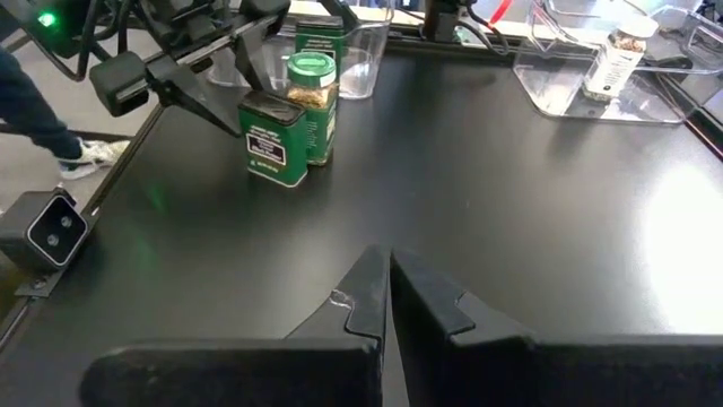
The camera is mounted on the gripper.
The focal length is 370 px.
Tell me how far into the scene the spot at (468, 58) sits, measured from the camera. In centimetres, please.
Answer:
About 61.2 cm.
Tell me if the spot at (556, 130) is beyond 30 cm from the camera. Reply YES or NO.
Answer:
YES
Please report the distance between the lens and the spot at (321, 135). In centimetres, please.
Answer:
That's 36.8 cm.
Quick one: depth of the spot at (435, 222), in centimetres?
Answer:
Its depth is about 36.0 cm.
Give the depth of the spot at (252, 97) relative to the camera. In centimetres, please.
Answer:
33.3 cm or so.
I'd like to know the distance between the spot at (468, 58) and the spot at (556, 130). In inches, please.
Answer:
Close to 8.1 in.
